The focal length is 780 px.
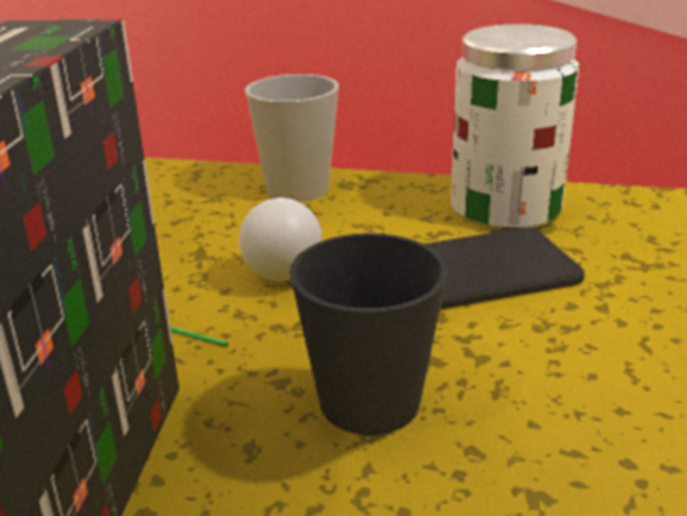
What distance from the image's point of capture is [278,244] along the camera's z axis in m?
0.506

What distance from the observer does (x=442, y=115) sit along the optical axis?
2.747 meters

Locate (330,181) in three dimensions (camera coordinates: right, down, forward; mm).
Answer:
(-11, -67, 690)

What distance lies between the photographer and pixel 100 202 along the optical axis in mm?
322

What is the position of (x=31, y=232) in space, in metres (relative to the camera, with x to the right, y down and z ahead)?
(-0.108, -0.009, 0.265)

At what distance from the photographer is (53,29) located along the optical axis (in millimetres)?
324

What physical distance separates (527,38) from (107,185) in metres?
0.350

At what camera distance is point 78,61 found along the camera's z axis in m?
0.297

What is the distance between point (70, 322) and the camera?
29.8 centimetres

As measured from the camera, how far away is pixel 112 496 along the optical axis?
34.7cm

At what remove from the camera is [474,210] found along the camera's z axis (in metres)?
0.598

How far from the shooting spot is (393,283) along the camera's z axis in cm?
42.5

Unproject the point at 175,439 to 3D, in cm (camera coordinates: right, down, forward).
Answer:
(-8.7, 9.3, 40.4)
